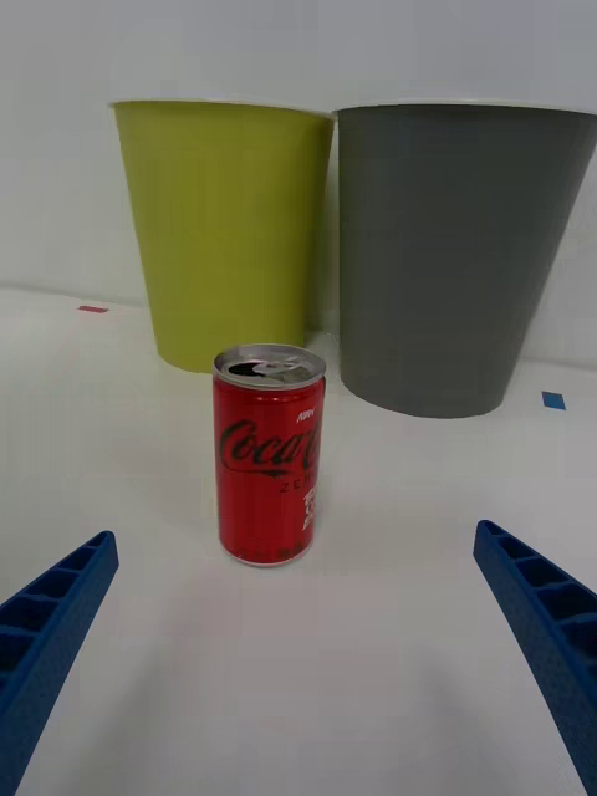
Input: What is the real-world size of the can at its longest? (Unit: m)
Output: 0.111 m
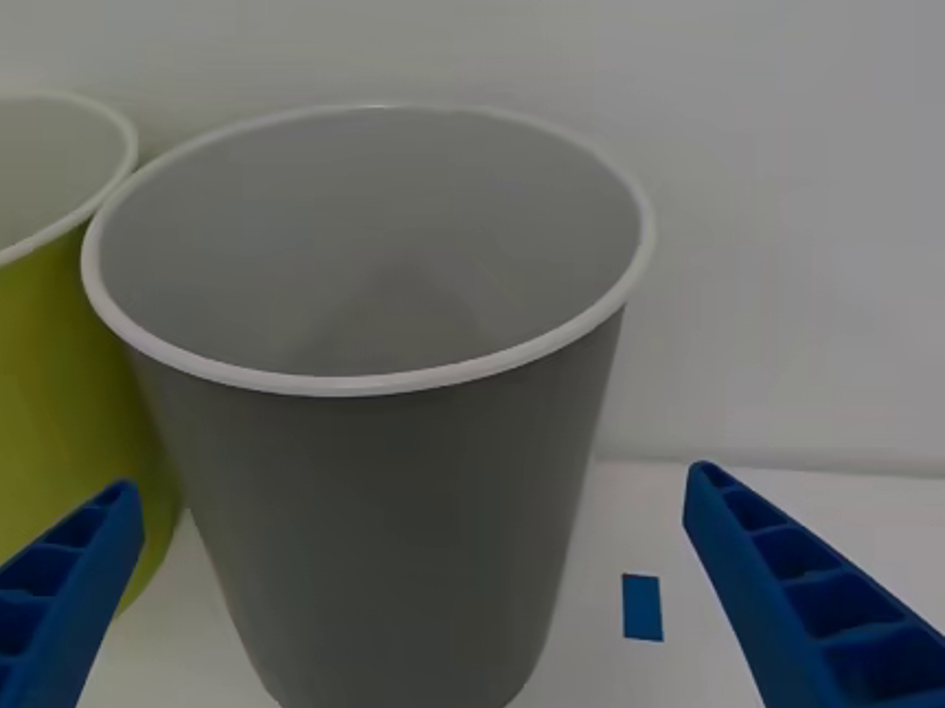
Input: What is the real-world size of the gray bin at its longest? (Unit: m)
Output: 0.262 m
